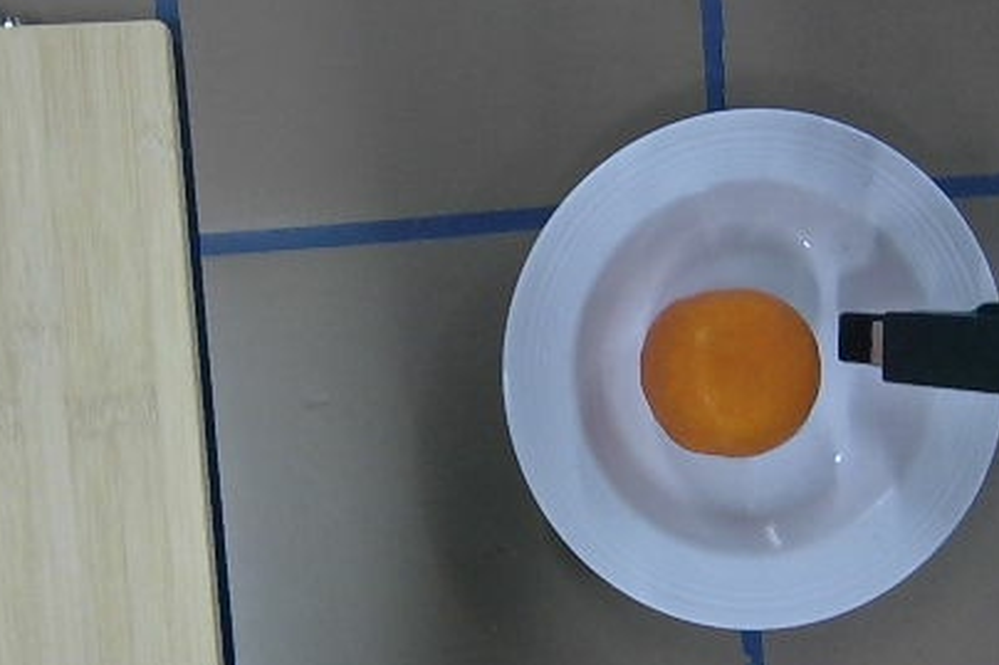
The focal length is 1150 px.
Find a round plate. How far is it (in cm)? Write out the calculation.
Pixel: (787, 203)
Opposite edges: (734, 111), (769, 627)
Size in pixels = sqrt((769 - 734)**2 + (627 - 111)**2) = 517 px
Real size ~ 22.6 cm
Distance from the camera = focal length * real size / size in pixels = 1150 * 22.6 / 517 = 50.3 cm
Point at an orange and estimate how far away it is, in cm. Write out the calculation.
Pixel: (728, 357)
Opposite edges: (641, 373), (819, 373)
Size in pixels = 819 - 641 = 178 px
Real size ~ 7.3 cm
Distance from the camera = focal length * real size / size in pixels = 1150 * 7.3 / 178 = 47.2 cm
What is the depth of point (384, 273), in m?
0.513
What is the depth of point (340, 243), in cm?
51.0
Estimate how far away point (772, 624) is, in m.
0.507
